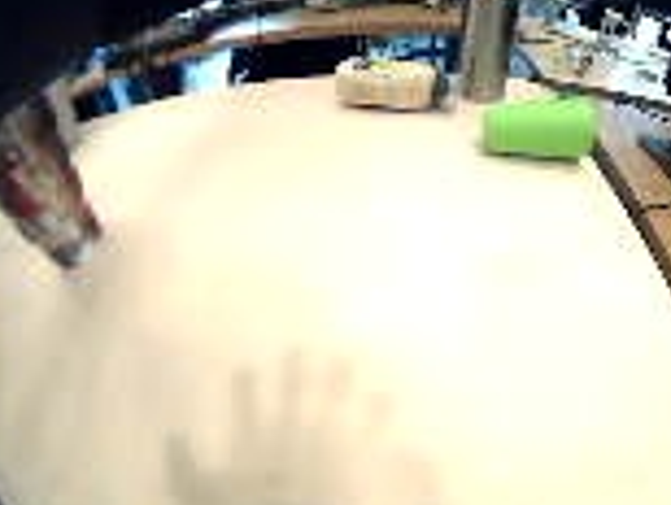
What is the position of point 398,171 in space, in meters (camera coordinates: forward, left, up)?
(0.439, -0.080, 0.108)

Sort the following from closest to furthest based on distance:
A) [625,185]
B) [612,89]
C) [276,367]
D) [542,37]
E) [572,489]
[572,489]
[276,367]
[625,185]
[612,89]
[542,37]

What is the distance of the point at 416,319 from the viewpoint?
0.946 feet

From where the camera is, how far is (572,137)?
0.378 metres

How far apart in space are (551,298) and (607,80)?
1027 mm

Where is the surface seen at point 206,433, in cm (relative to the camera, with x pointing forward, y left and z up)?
(25.0, 11.0, -13.8)

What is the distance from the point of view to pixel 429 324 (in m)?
0.283

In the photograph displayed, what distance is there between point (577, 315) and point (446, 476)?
19.6cm

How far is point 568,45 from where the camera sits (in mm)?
1008

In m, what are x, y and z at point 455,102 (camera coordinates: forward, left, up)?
(0.574, -0.207, 0.287)

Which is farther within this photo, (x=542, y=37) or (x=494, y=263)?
(x=542, y=37)

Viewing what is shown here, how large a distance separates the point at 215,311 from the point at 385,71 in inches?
17.45

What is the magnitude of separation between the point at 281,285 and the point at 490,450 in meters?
0.238

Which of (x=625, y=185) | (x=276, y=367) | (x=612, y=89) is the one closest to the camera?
(x=276, y=367)

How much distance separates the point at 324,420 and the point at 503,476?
0.457 feet

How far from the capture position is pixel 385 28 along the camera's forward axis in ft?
2.211

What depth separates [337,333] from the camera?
29.2 centimetres

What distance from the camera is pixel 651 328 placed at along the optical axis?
231 mm

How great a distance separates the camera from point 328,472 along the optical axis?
21.6 cm

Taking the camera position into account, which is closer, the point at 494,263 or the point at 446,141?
the point at 494,263

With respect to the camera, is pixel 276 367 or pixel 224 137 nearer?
pixel 276 367

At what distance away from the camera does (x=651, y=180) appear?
0.449m

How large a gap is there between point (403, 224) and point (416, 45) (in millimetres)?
2818
